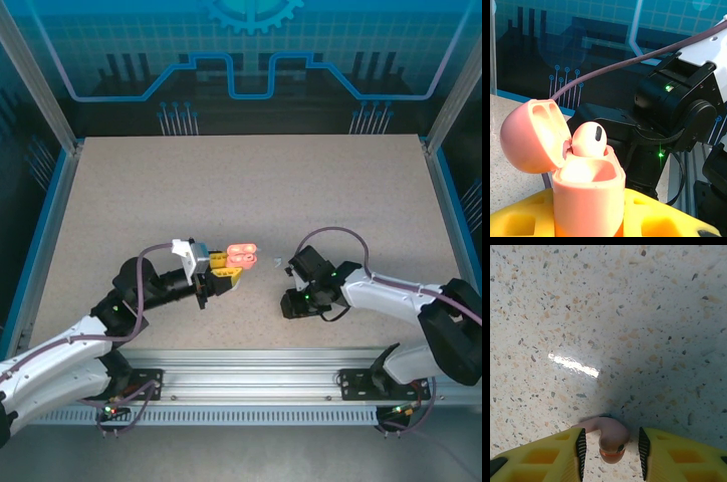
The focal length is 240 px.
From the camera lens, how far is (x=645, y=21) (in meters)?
0.66

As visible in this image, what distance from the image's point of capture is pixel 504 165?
484 mm

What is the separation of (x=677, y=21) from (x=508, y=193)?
1.914 ft

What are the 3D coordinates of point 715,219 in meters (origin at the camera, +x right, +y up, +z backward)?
(0.188, -0.177, -0.430)

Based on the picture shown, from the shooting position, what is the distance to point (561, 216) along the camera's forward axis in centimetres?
6.1

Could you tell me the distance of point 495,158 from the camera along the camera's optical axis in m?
0.50

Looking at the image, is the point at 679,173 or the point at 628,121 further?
the point at 679,173

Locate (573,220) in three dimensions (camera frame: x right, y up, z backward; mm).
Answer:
(-9, -26, -60)

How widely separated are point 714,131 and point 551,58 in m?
0.56

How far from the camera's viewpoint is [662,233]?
69mm

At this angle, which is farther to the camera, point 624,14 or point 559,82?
point 559,82

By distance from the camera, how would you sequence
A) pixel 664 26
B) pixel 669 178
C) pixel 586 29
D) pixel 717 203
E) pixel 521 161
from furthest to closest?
pixel 586 29 > pixel 664 26 > pixel 669 178 > pixel 717 203 > pixel 521 161

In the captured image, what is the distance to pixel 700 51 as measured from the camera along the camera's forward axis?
0.832 feet

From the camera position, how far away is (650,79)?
0.27 m

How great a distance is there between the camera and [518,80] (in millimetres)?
837

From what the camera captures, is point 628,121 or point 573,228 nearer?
point 573,228

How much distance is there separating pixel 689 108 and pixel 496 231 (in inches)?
8.06

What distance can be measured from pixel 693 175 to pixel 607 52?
1.369 ft

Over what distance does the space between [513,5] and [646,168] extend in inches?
28.59

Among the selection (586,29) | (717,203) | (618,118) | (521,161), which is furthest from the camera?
(586,29)

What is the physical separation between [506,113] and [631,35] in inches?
17.14

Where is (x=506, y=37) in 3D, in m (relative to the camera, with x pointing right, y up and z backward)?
(-0.354, 0.283, -0.782)

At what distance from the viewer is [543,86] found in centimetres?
81.8
